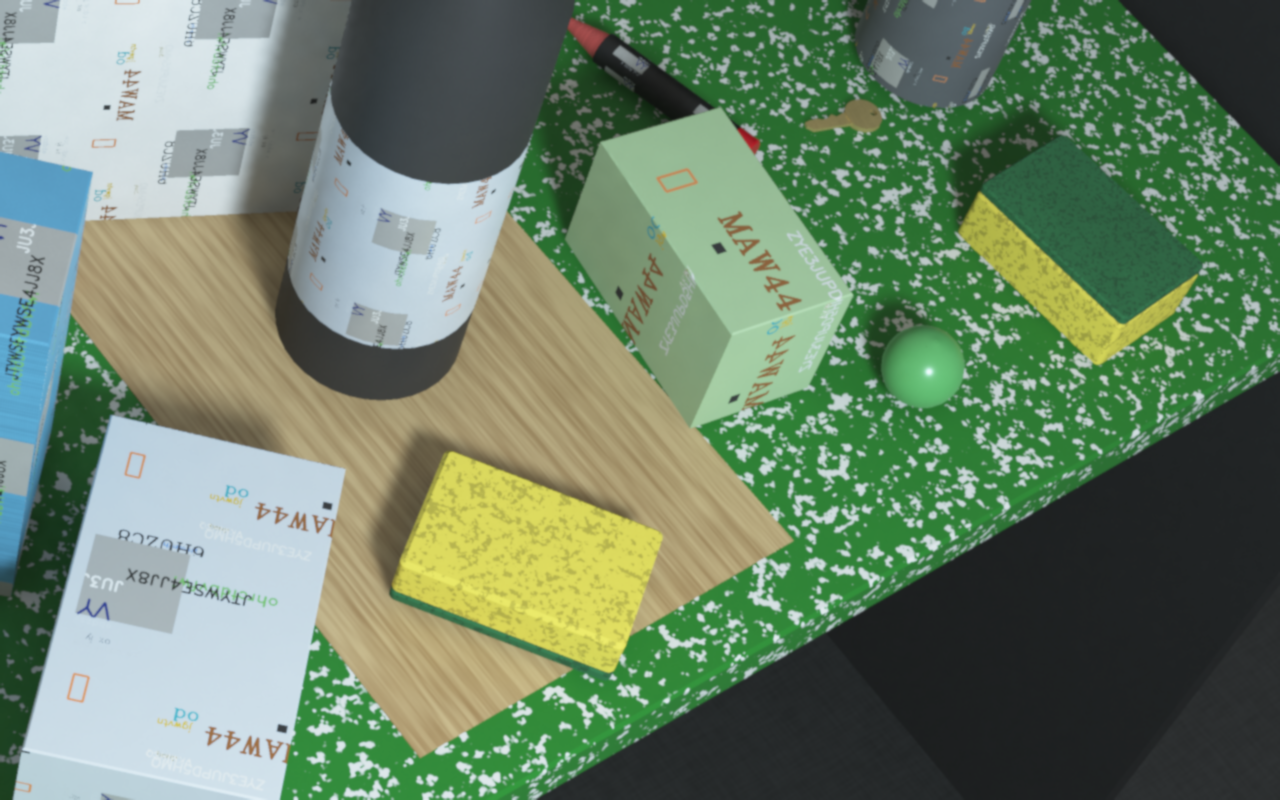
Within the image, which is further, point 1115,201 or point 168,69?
point 1115,201

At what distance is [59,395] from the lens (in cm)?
132.3

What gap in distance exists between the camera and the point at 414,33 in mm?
1181

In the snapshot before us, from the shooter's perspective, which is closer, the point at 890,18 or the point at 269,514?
the point at 269,514

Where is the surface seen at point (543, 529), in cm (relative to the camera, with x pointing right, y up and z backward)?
(-4.2, -5.7, -130.9)

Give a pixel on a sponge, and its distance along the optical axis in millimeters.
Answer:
(526, 565), 1295 millimeters

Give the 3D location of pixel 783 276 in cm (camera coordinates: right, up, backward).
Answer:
(6.6, 5.7, -137.0)

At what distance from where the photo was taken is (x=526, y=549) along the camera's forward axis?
4.266ft

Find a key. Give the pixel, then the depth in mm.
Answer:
(850, 118), 1544 mm

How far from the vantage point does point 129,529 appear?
121.4 centimetres

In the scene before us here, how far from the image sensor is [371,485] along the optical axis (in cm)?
133.6

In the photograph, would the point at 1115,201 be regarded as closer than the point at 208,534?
No

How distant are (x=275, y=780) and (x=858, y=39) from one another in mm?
587

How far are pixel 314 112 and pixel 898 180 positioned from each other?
12.95 inches

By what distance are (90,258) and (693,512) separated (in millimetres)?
301

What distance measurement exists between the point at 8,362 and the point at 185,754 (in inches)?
6.59

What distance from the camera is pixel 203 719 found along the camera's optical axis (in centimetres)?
117.1

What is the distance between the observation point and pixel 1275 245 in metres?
1.571

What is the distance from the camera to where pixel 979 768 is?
2263 millimetres
